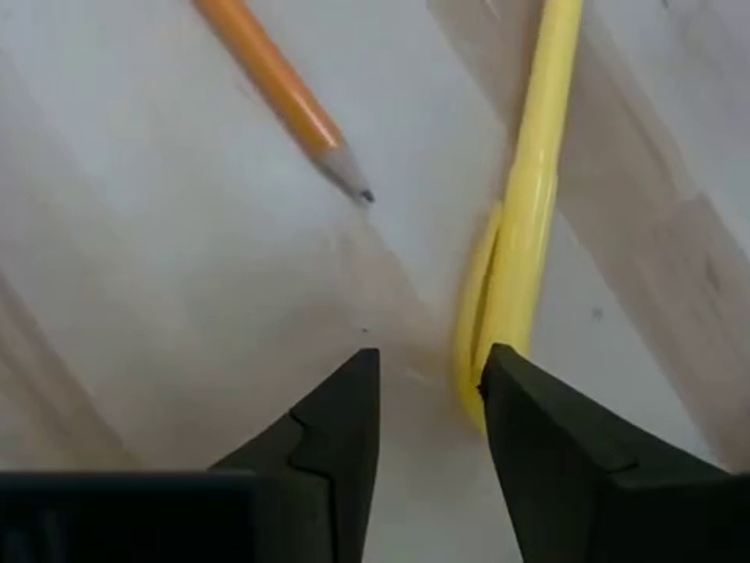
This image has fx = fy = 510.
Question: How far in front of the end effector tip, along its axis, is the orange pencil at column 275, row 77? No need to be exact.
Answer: About 2 centimetres along the axis.

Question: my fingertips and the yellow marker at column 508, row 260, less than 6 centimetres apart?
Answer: yes

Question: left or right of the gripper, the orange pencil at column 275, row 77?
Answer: For the orange pencil at column 275, row 77, it's left.

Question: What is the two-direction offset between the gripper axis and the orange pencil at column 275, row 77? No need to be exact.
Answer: The gripper should go 3 centimetres to the left and 6 centimetres up.

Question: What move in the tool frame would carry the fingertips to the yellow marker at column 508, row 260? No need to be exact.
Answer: In the end effector's own frame, reaching the yellow marker at column 508, row 260 takes a move of 2 centimetres to the right, 2 centimetres up and 1 centimetre forward.

